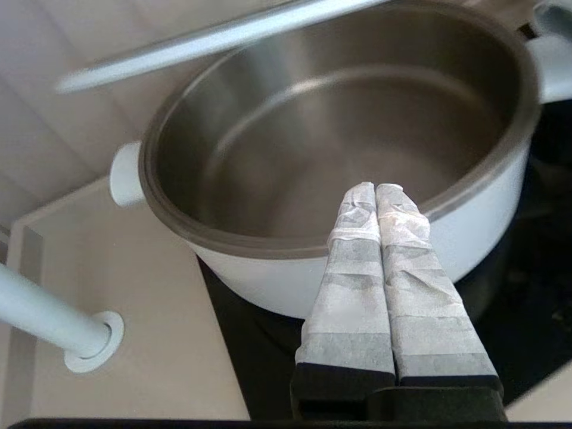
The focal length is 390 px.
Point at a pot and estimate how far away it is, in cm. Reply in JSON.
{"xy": [388, 96], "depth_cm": 44.6}
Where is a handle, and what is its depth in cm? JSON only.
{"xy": [557, 58], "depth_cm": 31.4}
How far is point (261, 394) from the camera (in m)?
0.30
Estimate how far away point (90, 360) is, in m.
0.34
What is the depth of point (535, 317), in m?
0.30
